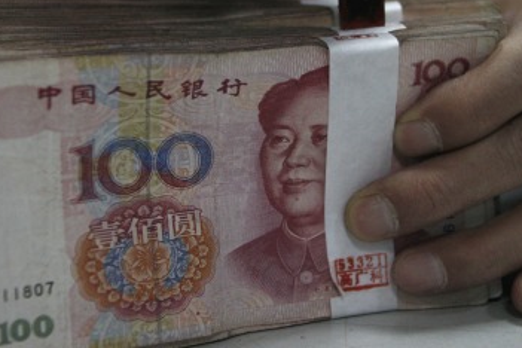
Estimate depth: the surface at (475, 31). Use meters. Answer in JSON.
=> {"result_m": 0.382}
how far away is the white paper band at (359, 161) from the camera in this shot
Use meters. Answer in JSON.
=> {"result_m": 0.375}
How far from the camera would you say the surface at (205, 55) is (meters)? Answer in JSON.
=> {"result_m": 0.358}
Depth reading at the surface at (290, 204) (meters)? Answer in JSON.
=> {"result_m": 0.374}
